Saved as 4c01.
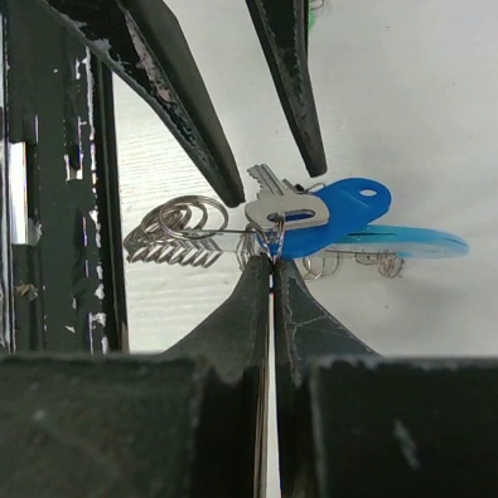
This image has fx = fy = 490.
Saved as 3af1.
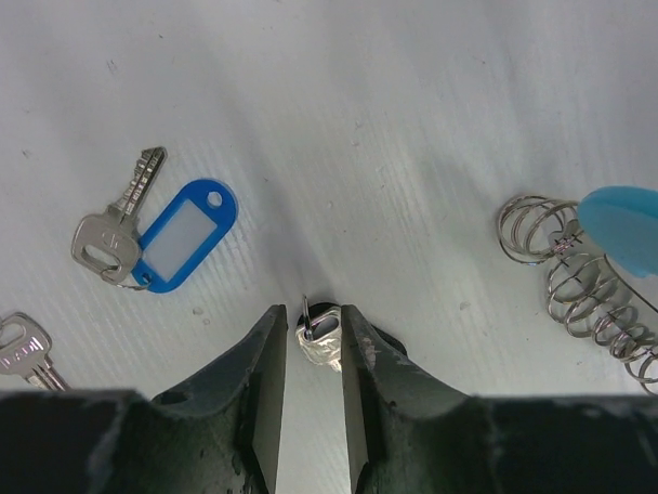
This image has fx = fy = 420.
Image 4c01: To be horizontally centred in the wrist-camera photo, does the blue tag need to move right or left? Left
